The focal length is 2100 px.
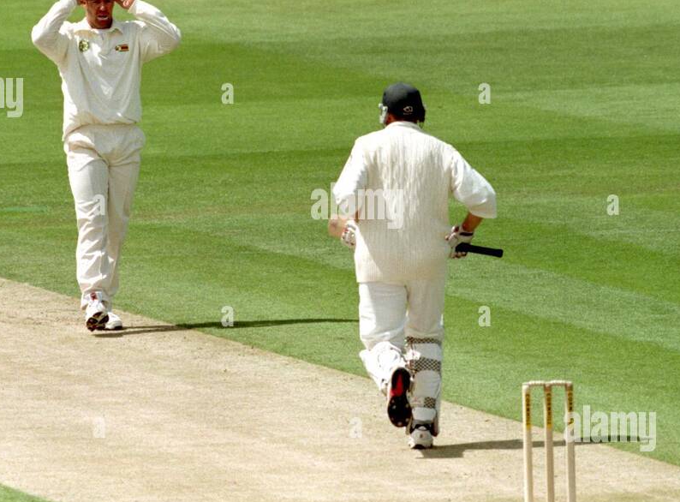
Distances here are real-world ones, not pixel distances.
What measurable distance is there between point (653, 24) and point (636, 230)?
12.1 meters

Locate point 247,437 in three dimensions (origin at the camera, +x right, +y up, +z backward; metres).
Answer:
(-0.52, -1.04, -11.75)

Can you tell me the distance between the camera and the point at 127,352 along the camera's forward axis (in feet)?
45.6

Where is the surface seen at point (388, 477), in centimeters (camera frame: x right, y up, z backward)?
(25, -119, -1097)

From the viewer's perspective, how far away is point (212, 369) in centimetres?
1340

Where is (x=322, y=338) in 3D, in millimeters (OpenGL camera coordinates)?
(-120, -600, -14339)

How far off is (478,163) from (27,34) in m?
9.64

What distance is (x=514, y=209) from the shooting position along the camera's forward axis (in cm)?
1939

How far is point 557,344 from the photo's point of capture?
13943 millimetres

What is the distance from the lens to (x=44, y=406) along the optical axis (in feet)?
40.9

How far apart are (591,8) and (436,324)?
19.9 m

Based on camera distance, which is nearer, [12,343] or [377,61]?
[12,343]

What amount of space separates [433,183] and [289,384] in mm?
2101

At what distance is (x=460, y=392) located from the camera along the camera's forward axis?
12895 mm

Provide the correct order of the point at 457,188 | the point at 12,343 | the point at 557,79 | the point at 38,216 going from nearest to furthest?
the point at 457,188, the point at 12,343, the point at 38,216, the point at 557,79

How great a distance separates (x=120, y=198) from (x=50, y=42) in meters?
1.25

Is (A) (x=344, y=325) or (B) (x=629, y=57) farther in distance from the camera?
(B) (x=629, y=57)

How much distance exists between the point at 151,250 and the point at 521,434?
666cm

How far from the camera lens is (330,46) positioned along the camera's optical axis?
28.6 metres

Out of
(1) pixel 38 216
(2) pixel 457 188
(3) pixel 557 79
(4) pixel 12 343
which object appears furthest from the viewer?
(3) pixel 557 79

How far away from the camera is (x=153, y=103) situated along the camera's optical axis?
25874 mm

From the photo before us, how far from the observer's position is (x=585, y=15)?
30478mm

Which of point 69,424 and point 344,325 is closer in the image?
point 69,424
